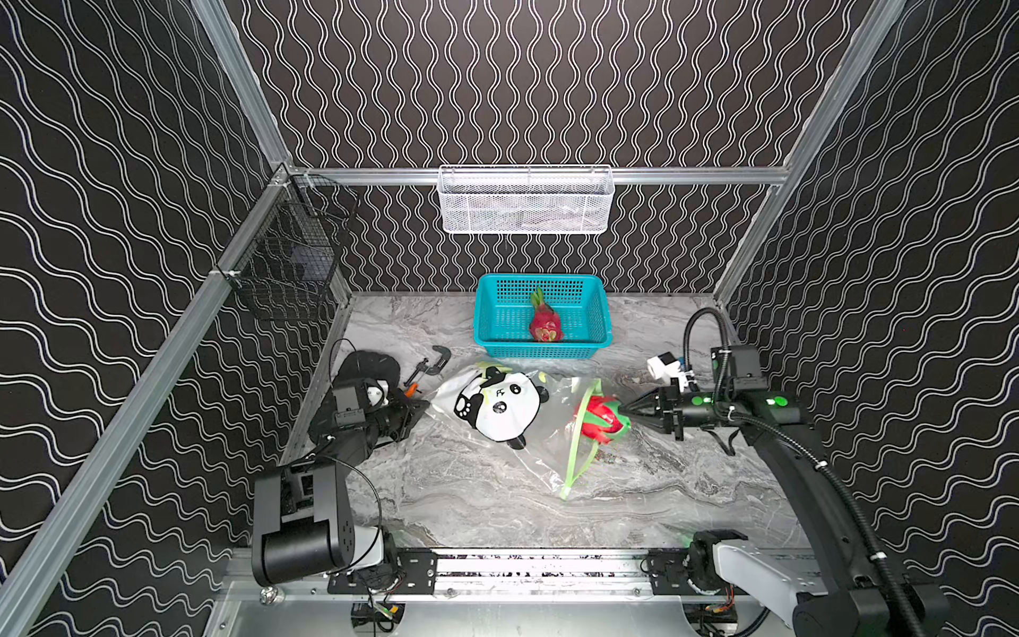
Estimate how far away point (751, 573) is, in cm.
56.8
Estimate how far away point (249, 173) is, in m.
0.83
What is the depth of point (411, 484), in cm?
87.2
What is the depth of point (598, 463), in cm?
90.3
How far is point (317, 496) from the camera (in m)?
0.46
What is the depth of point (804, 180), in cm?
92.5
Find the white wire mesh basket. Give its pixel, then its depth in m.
(552, 198), 1.036 m
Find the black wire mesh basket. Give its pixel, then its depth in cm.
(287, 256), 96.7 cm
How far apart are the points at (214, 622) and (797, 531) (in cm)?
113.7
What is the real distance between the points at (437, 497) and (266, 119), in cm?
88.5
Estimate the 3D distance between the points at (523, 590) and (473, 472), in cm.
24.8
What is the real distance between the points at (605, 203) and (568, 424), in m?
0.50
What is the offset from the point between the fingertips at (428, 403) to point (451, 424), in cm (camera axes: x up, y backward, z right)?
-4.8, 1.0, 5.4
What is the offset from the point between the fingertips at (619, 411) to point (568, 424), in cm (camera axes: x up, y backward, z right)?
-3.7, -5.7, -8.2
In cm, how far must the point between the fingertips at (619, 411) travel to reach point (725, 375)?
17.7
